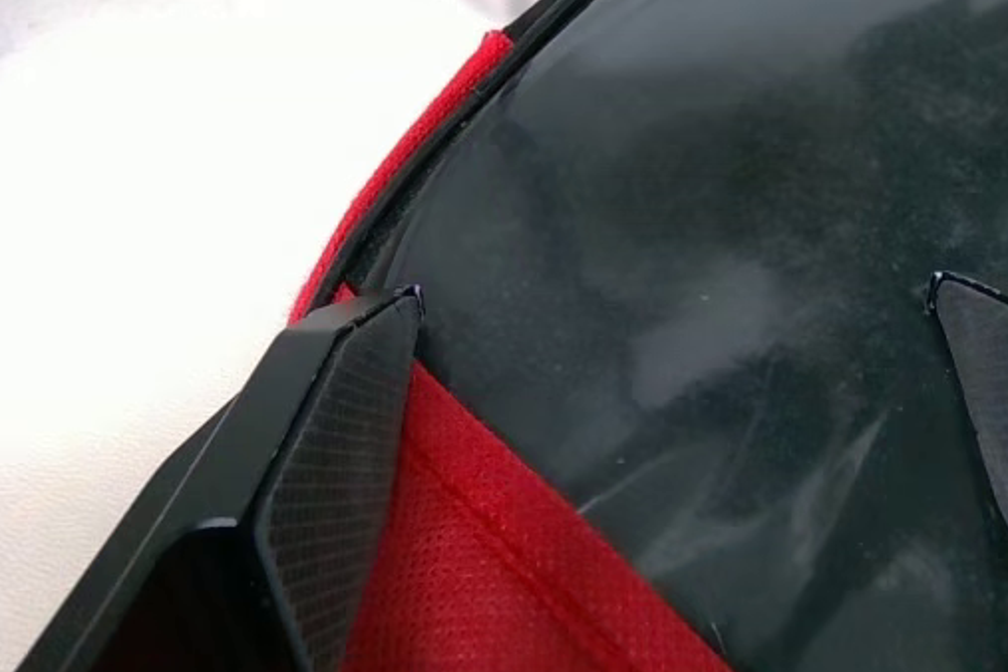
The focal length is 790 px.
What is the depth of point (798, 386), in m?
0.100
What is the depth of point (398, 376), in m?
0.093
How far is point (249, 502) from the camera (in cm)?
6.0
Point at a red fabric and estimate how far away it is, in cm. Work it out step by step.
Pixel: (496, 42)
Opposite edges: (291, 313), (499, 32)
Span in pixels = √((499 − 291)² + (313 − 32)²) = 350 px
Actual span ≈ 5.1 cm
Depth = focal length × actual span ÷ span in pixels = 790 × 5.1 ÷ 350 = 11.5 cm
